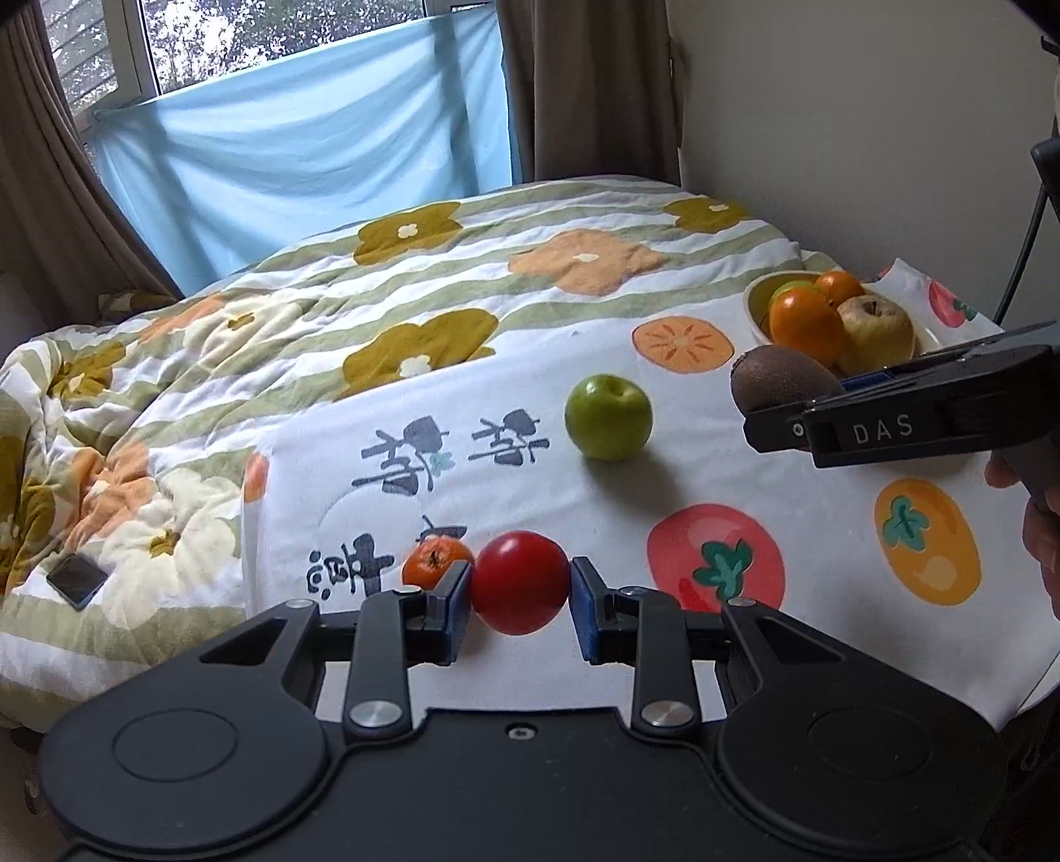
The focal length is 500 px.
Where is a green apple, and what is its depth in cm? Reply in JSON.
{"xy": [607, 416], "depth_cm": 27.7}
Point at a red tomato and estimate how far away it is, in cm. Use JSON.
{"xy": [521, 581], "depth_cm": 13.6}
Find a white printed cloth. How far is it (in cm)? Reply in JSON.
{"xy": [762, 490], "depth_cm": 27.7}
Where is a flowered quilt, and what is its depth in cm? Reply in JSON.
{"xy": [424, 284], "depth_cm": 88.8}
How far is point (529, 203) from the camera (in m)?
1.105
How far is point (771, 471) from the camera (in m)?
0.286
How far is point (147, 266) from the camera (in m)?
1.140
